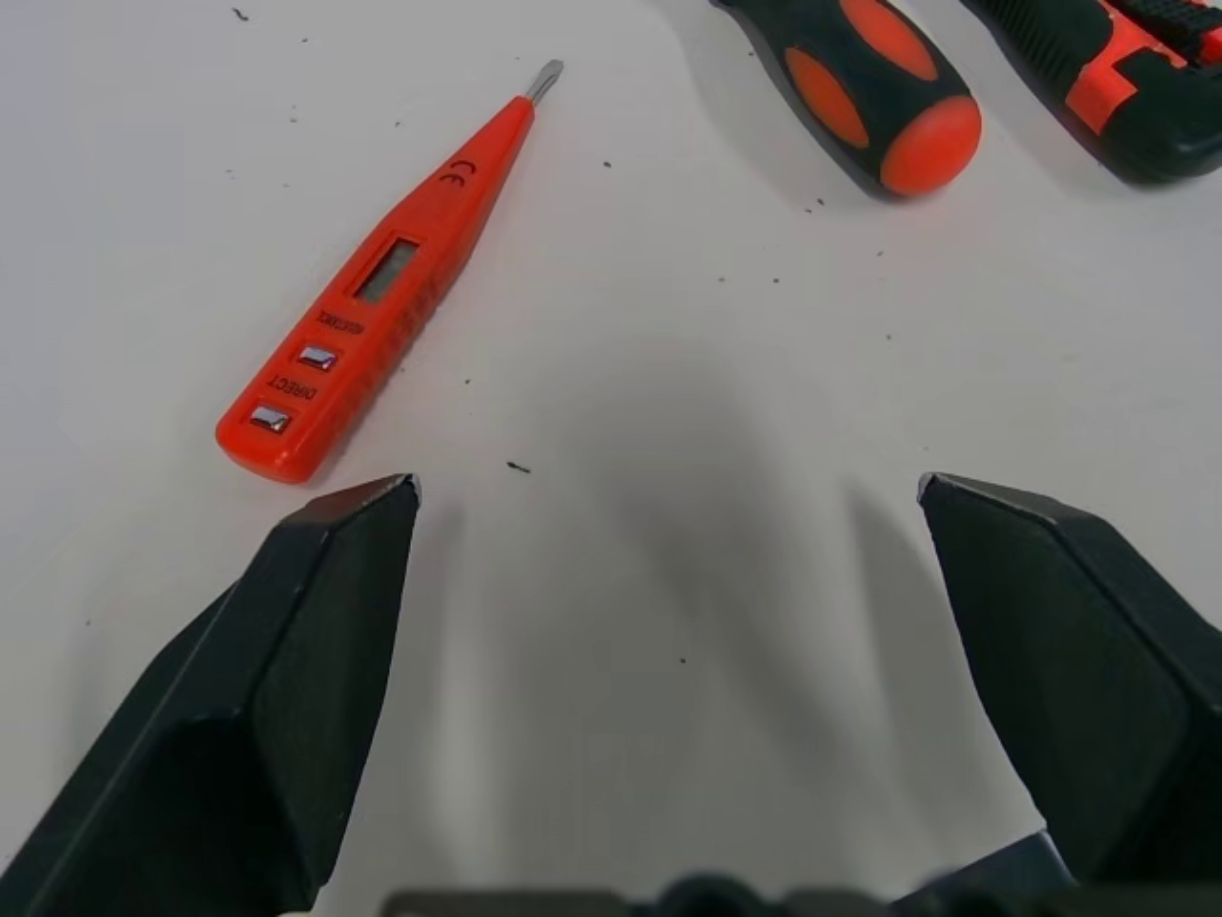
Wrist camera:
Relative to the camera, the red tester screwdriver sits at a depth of 137 mm.
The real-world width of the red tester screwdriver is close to 18 mm.
